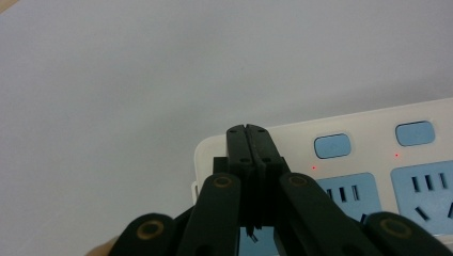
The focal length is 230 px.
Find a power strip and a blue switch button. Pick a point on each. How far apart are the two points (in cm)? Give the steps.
Power strip: pixel (375, 155), depth ≈ 11.8 cm
Blue switch button: pixel (332, 146), depth ≈ 12.1 cm
Offset across the image ≈ 2.1 cm
Depth offset = 12.1 - 11.8 = 0.3 cm
Straight-line distance = sqrt(offset across the image^2 + depth offset^2) = sqrt(2.1^2 + 0.3^2) = 2.1 cm
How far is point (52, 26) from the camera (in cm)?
18.0
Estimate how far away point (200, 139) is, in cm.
15.9
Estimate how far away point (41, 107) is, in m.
0.173
